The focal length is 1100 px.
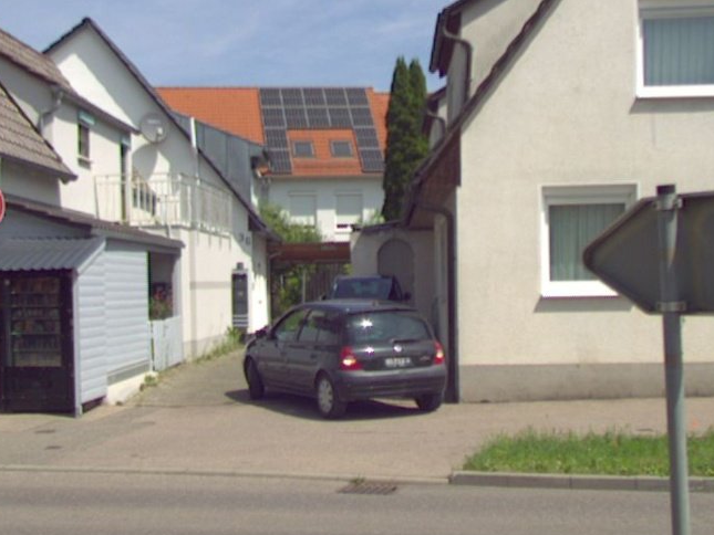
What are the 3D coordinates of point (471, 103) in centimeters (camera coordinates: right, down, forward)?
(148, -211, 1492)

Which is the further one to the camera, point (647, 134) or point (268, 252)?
point (268, 252)

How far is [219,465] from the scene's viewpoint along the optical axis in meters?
10.4

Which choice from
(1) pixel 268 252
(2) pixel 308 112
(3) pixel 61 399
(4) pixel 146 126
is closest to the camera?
(3) pixel 61 399

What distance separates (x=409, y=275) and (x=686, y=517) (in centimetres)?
1869

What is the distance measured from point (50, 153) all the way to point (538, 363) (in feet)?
29.5

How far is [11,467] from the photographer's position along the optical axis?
35.4 feet

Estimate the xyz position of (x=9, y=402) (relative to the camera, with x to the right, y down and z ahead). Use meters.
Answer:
(-4.63, 1.75, 14.29)

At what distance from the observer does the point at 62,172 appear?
18377 mm

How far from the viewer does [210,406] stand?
15730 millimetres

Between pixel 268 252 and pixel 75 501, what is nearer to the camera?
pixel 75 501

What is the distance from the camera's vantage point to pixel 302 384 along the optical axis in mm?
14489

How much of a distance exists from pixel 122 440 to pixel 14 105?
8.19m

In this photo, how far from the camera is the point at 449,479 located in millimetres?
9417

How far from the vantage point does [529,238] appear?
1502 cm

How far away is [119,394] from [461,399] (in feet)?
16.0

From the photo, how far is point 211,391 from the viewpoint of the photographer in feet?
56.2

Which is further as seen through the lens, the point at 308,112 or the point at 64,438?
the point at 308,112

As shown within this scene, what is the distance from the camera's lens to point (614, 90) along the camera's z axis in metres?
15.0

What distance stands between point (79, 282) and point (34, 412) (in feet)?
5.95

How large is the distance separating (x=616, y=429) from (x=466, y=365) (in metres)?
2.95

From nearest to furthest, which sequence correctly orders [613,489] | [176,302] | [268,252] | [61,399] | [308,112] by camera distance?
[613,489], [61,399], [176,302], [268,252], [308,112]

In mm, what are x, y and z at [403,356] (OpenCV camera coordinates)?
(560, 1073, 13675)
